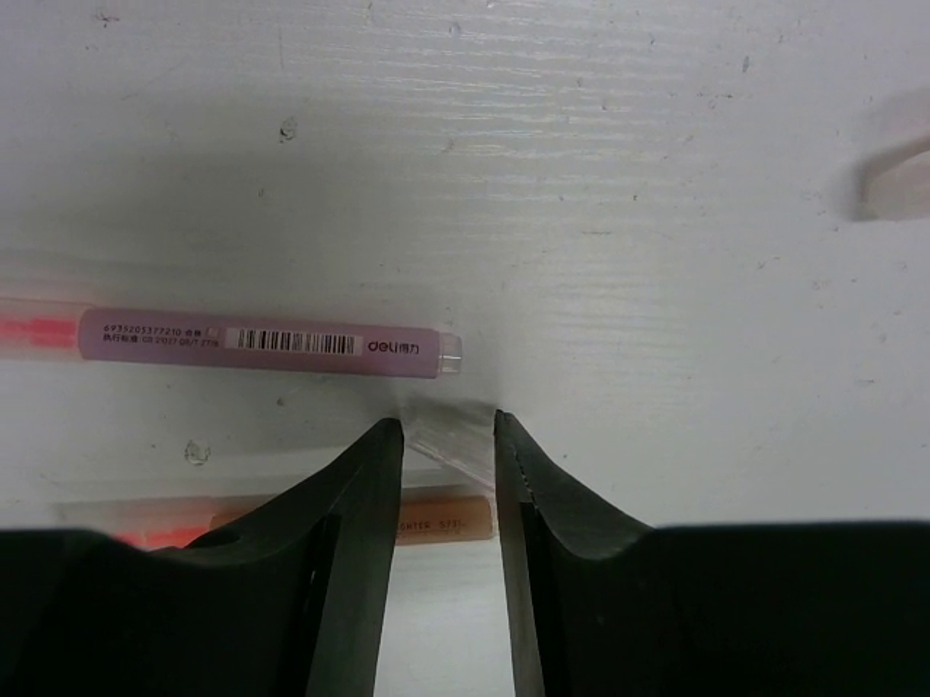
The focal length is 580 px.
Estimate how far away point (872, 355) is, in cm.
16.3
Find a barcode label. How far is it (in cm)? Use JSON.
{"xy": [240, 337], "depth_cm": 12.3}
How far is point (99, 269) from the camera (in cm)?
11.9
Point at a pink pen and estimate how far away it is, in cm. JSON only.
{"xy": [55, 330], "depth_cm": 12.2}
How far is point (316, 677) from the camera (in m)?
0.071
